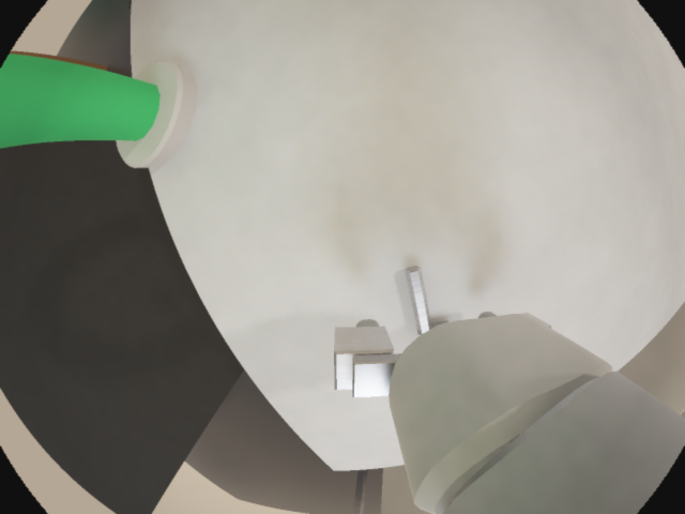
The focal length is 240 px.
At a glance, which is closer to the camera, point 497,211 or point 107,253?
point 497,211

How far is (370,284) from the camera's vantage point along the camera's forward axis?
152 millimetres

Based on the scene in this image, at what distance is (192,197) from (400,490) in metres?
0.64

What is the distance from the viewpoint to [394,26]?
0.331ft

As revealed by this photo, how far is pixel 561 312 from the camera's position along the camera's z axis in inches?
5.46

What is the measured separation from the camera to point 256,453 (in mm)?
1856

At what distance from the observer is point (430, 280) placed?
0.15 meters

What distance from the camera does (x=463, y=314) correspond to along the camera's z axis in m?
0.15

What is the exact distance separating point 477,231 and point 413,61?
11.2 cm

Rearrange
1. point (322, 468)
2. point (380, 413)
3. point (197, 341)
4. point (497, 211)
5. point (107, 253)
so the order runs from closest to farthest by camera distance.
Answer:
point (497, 211) < point (380, 413) < point (107, 253) < point (197, 341) < point (322, 468)

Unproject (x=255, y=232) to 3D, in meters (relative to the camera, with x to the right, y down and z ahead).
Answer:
(-0.057, -0.016, 0.153)

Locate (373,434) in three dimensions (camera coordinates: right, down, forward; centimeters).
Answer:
(3.1, 18.1, 20.1)

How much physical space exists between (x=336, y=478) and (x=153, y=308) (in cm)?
267.1

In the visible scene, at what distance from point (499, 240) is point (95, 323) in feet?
1.87

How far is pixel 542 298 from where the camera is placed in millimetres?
138

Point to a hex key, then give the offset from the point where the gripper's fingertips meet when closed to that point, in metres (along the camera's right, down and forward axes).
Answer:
(420, 300), offset (-0.004, -0.013, 0.011)

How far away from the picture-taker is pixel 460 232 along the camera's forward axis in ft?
0.44

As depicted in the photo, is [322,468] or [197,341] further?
[322,468]
